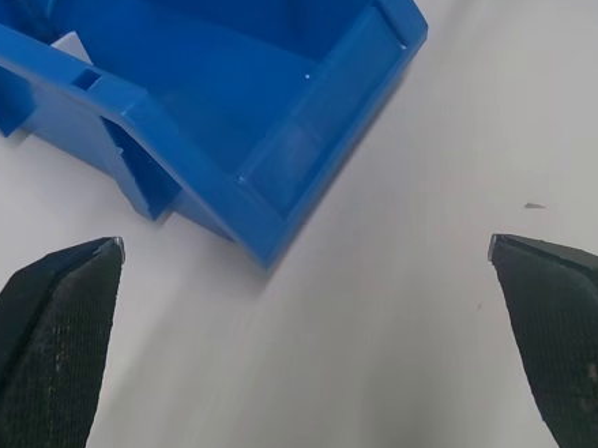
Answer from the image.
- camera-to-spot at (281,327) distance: 194mm
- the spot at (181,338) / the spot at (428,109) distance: 141mm
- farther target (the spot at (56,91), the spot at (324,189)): the spot at (324,189)
